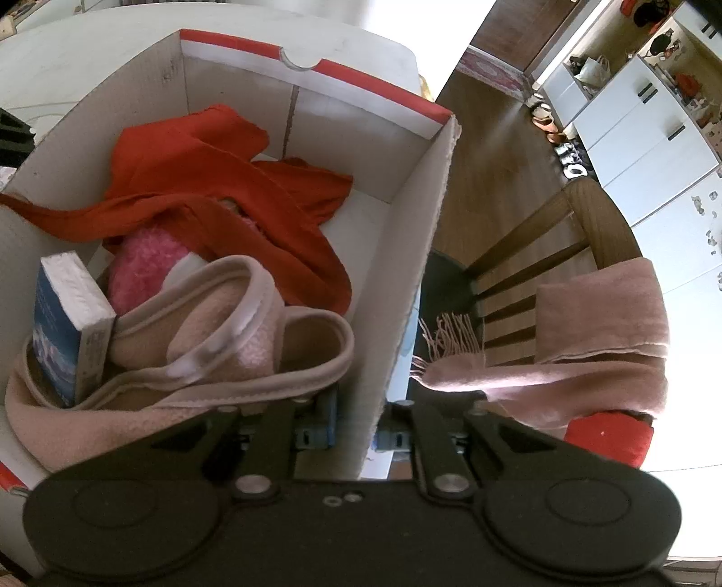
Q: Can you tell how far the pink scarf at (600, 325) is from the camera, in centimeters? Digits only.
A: 34.3
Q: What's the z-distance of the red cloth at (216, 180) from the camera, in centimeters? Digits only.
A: 18.0
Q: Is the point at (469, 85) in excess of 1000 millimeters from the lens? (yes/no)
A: yes
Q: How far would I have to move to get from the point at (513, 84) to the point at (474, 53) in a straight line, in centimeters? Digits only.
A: 38.4
